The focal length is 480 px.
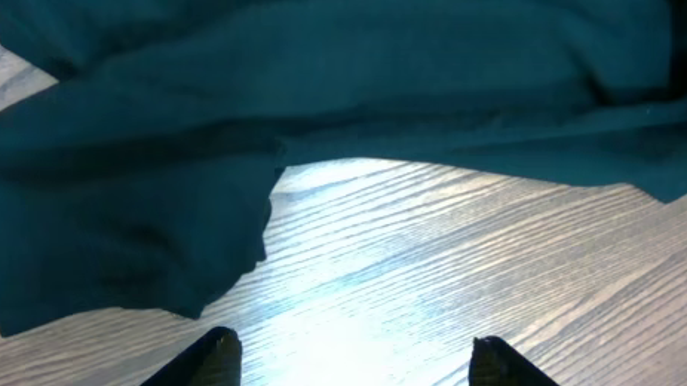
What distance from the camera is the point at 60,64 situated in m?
0.253

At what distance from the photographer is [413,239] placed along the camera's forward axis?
32.1 centimetres

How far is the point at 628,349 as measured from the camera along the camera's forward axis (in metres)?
0.385

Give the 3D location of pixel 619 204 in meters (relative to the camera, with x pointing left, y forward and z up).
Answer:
(-0.208, 0.356, -0.008)

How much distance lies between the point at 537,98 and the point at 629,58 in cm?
7.9

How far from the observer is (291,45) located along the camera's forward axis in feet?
0.889

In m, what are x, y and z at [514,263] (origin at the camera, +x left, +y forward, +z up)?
(-0.123, 0.343, -0.050)

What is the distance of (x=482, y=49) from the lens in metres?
0.302

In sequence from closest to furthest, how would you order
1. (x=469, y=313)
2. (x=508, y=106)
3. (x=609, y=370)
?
(x=508, y=106) < (x=469, y=313) < (x=609, y=370)

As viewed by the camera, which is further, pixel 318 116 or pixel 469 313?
pixel 469 313

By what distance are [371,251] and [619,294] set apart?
0.210m

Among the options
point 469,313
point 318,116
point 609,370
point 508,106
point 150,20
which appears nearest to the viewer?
point 150,20

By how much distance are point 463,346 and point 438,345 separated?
0.80 inches

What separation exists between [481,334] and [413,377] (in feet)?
0.191

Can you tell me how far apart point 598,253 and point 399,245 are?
0.162m

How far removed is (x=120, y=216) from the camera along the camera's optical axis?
0.874 feet

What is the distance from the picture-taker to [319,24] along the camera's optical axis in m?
0.273

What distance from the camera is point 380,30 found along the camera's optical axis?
11.16 inches

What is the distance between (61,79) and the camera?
254mm

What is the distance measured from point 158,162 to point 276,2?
11.0cm

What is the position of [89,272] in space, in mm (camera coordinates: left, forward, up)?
(140, 270, -44)

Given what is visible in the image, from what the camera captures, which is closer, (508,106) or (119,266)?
(119,266)
